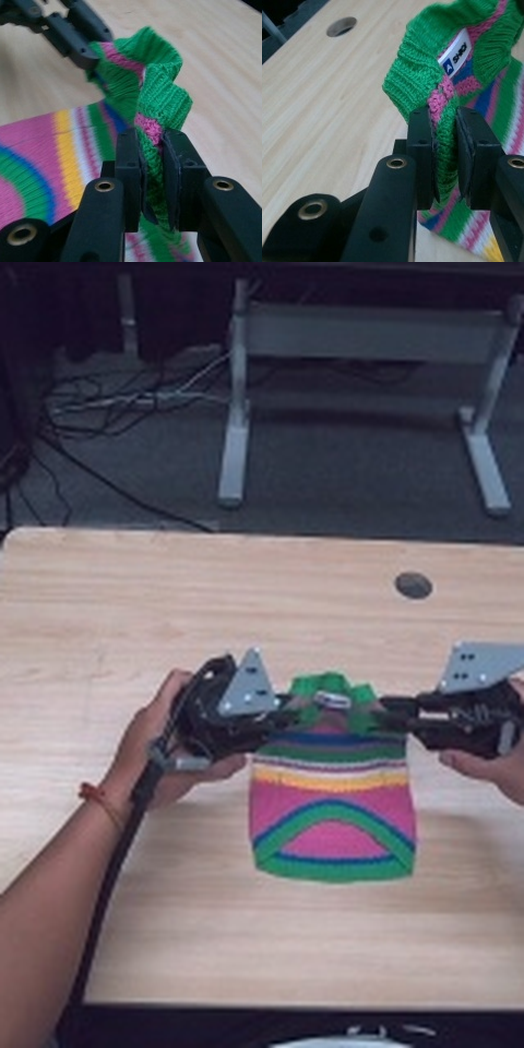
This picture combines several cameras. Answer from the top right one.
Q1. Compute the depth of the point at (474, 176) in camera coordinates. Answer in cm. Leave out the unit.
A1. 7.6

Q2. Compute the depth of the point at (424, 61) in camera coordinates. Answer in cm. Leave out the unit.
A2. 10.3

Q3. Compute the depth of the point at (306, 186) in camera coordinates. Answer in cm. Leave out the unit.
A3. 21.9

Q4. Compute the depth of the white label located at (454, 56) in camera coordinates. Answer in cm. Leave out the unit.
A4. 11.5

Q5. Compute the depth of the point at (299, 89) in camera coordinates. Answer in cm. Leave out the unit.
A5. 31.1

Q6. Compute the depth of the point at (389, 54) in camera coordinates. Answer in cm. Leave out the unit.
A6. 29.1

